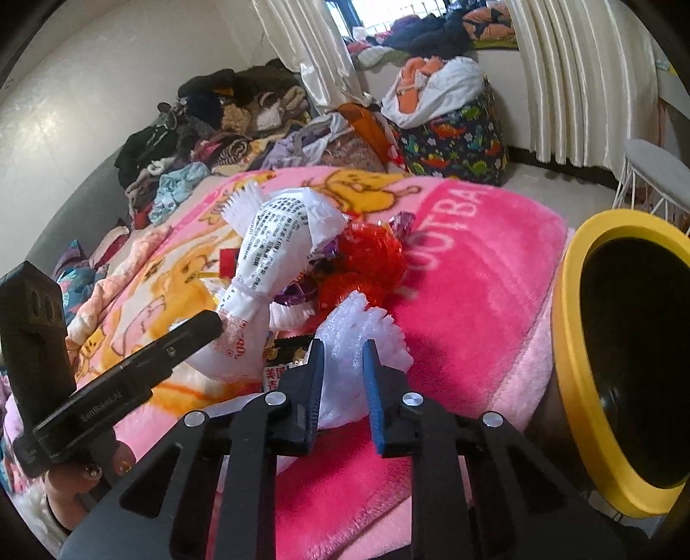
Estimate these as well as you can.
point [512, 418] distance from viewpoint: 13.4 centimetres
distance camera to point [395, 347]: 13.8 centimetres
point [242, 195] vs point [476, 126] nearer: point [242, 195]
farther object (point [546, 179] | point [308, 241]): point [546, 179]
point [375, 57] distance from lens: 113.8 centimetres
